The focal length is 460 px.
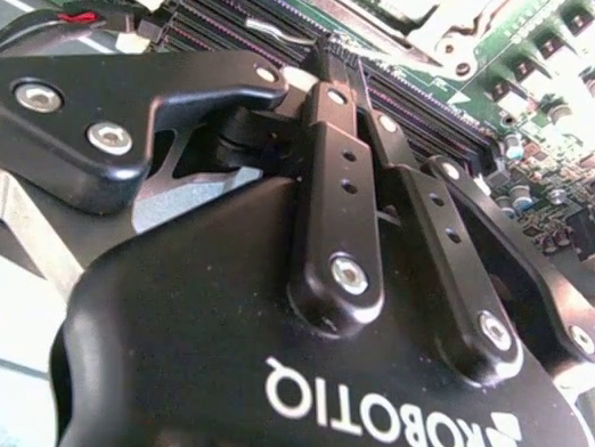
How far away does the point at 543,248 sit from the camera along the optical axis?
233 millimetres

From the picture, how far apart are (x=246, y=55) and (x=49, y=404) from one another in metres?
0.093

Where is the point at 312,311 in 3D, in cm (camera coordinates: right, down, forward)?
(0.2, 1.2, 6.0)

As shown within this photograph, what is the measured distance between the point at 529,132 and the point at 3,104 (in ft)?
0.597

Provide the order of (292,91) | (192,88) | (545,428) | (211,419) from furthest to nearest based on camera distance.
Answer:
(292,91) → (192,88) → (545,428) → (211,419)

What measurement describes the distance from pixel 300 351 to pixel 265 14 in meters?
0.130

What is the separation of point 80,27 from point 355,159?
9.8 centimetres

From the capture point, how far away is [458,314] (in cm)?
6.8

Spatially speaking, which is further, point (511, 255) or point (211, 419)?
point (511, 255)

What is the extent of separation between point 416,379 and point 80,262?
0.159 ft

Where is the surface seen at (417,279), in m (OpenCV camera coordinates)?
(0.020, 0.010, 0.078)

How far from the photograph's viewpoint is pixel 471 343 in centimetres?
6.5

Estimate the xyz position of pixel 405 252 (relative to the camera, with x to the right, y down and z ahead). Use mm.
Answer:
(19, 5, 83)

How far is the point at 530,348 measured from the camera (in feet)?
0.281

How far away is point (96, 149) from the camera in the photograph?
0.065 metres

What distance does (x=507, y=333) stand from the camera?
7.0 cm

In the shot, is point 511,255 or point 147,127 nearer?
point 147,127

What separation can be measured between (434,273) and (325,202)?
0.070 feet

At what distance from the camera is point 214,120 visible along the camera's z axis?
0.327ft

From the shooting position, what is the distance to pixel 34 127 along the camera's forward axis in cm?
6.3

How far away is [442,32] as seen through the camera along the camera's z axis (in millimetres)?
148

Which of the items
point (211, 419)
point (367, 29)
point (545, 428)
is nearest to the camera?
point (211, 419)

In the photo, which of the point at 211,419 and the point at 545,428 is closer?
the point at 211,419
